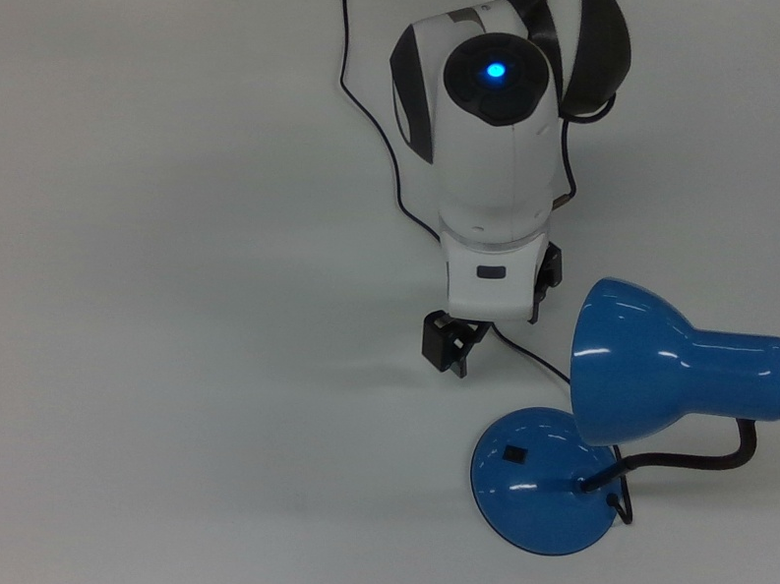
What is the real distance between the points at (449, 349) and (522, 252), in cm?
14.7
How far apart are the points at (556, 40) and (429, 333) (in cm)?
27.0
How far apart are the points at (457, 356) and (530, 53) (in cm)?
30.9
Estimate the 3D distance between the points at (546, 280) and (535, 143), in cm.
27.0
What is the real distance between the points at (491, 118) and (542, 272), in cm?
29.7
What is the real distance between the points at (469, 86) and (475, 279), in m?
0.155
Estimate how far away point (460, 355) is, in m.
0.801
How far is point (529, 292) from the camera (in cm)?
65.3
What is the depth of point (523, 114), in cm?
56.4
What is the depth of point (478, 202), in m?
0.619
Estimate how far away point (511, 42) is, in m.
0.582
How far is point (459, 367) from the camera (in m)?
0.824
